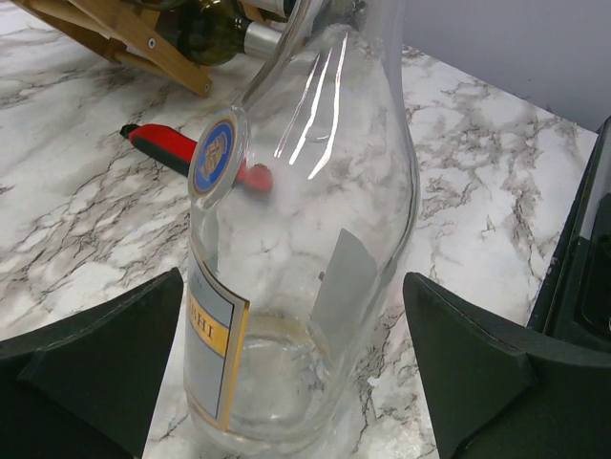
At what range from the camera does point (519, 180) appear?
40.7 centimetres

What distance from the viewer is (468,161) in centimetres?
41.4

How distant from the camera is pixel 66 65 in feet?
1.336

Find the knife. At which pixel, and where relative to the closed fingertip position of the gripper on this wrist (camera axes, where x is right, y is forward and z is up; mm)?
[177,153], offset (-106, 172, 88)

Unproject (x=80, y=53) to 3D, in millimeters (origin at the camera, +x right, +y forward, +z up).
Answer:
(-264, 429, 209)

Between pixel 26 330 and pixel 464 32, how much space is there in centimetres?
65.8

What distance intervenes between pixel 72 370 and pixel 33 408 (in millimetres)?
11

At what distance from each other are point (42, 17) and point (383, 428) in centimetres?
42.8

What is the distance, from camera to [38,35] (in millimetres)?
437

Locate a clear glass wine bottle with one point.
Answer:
(305, 239)

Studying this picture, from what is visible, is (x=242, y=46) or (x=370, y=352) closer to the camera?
(x=370, y=352)

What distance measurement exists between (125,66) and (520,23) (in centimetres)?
53.7

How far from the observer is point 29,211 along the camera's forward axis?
0.919 ft

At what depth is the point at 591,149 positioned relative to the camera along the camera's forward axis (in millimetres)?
476

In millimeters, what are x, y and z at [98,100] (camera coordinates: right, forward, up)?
(-214, 377, 136)

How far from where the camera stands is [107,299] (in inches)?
9.69

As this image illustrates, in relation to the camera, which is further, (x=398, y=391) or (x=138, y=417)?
(x=398, y=391)

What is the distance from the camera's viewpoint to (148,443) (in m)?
0.199

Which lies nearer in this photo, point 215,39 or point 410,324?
point 410,324
